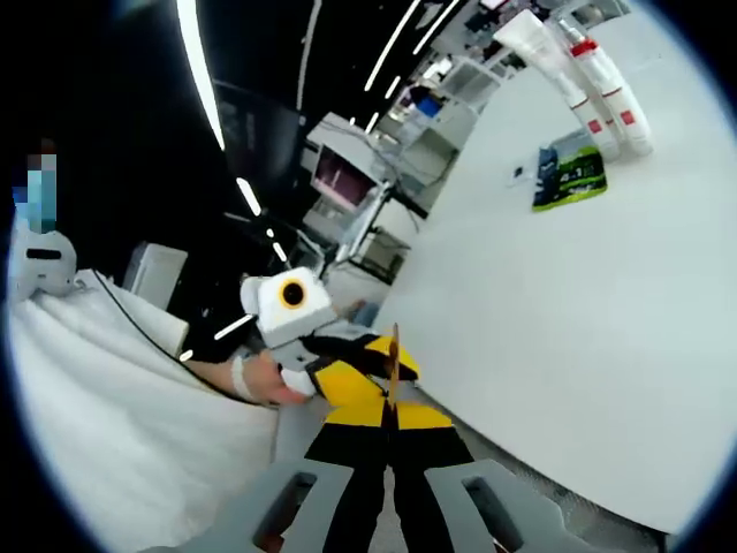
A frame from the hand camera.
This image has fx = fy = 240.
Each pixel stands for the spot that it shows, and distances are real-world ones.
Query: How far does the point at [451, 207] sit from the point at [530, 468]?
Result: Around 51.1 centimeters.
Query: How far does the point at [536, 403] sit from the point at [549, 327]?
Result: Around 6.7 centimeters.
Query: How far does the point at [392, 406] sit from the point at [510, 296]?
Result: Around 19.7 centimeters.
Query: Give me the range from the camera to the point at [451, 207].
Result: 51.8 centimeters from the camera.
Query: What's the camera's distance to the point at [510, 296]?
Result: Around 23.9 centimeters.
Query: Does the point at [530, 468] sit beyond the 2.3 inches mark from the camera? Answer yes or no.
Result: yes
